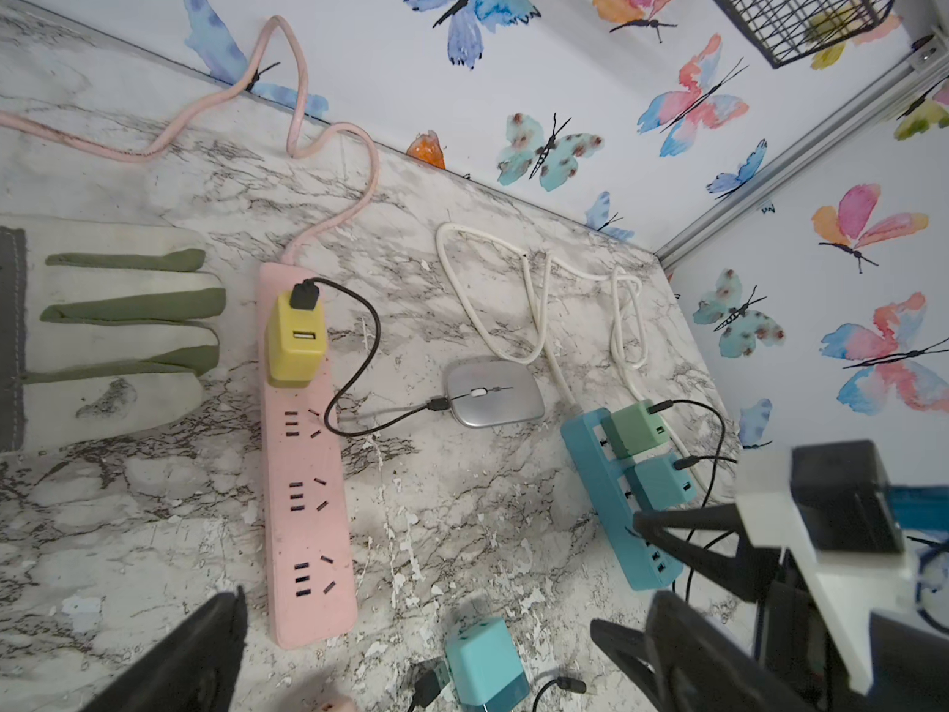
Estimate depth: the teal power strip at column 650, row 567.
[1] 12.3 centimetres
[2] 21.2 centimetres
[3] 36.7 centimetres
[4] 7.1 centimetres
[3]
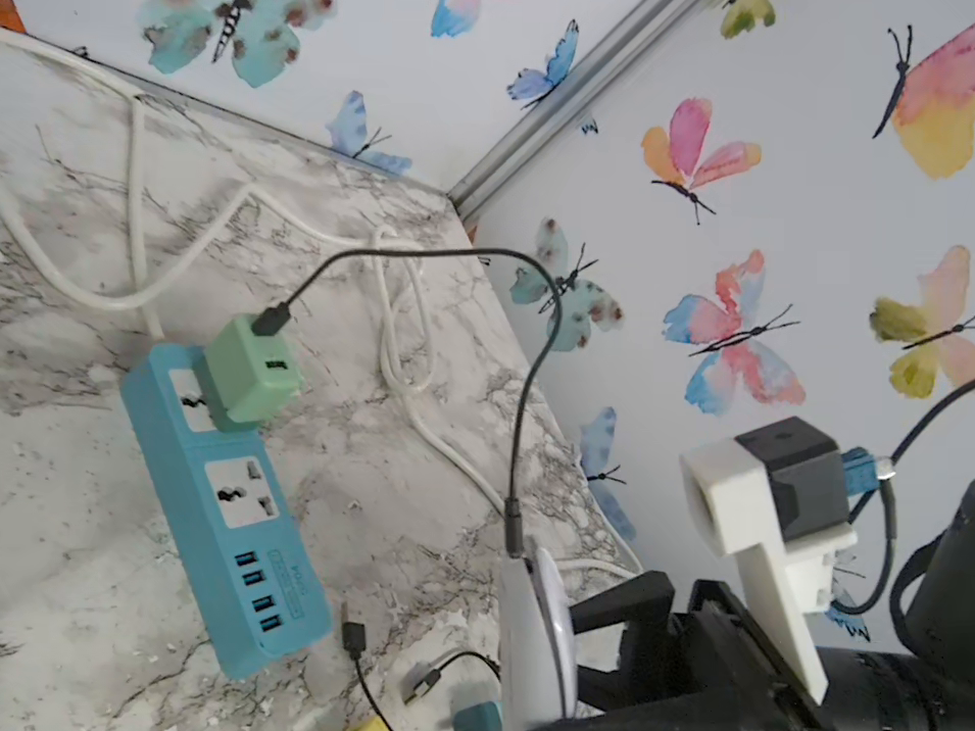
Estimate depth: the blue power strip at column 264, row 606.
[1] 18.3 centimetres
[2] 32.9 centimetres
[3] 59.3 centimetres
[2]
